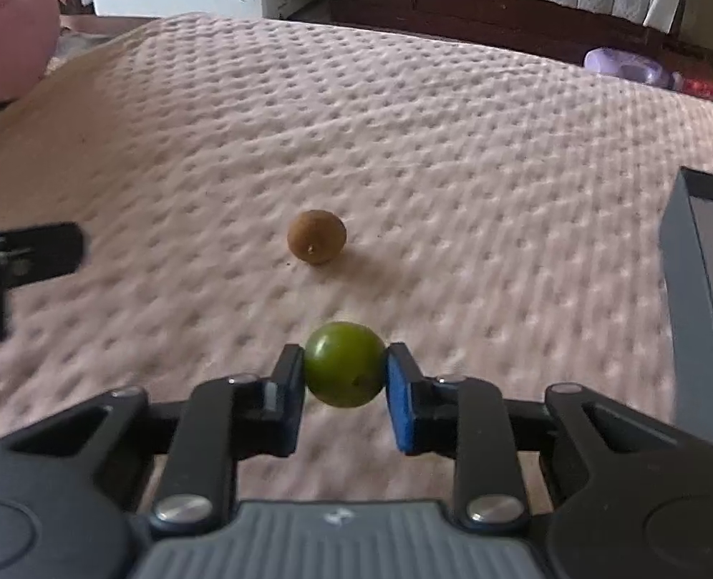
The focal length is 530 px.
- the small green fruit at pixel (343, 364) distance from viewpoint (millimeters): 133
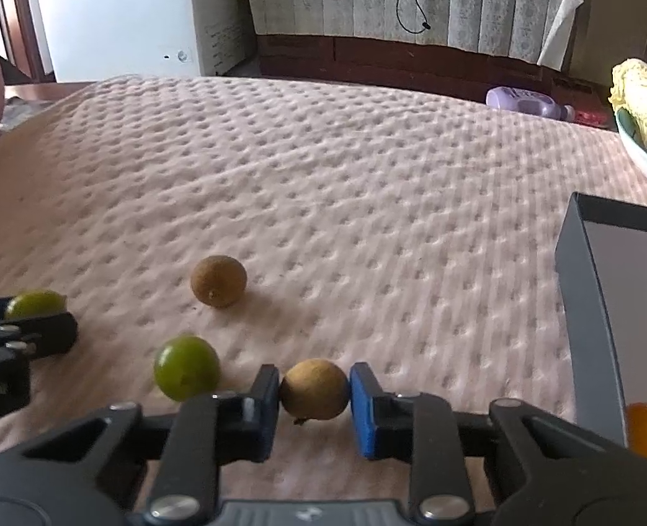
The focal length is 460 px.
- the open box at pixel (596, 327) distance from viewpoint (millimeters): 158
